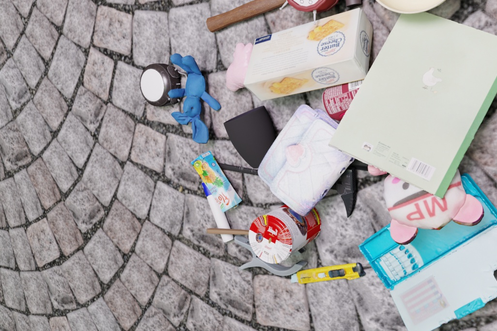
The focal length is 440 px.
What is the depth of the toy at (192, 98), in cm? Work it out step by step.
Edge pixels: (173, 53), (206, 142)
Physical size ~ 19.1 cm
Size in the image = sqrt((206 - 173)**2 + (142 - 53)**2) = 95 px
Depth = focal length * physical size / size in the image = 440 * 19.1 / 95 = 88.5 cm
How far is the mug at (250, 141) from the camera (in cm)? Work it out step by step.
Edge pixels: (234, 117), (258, 167)
Physical size ~ 10.6 cm
Size in the image = sqrt((258 - 234)**2 + (167 - 117)**2) = 55 px
Depth = focal length * physical size / size in the image = 440 * 10.6 / 55 = 84.8 cm
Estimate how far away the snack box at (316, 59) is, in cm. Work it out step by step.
Edge pixels: (245, 76), (372, 40)
Physical size ~ 21.8 cm
Size in the image = sqrt((372 - 245)**2 + (76 - 40)**2) = 132 px
Depth = focal length * physical size / size in the image = 440 * 21.8 / 132 = 72.7 cm
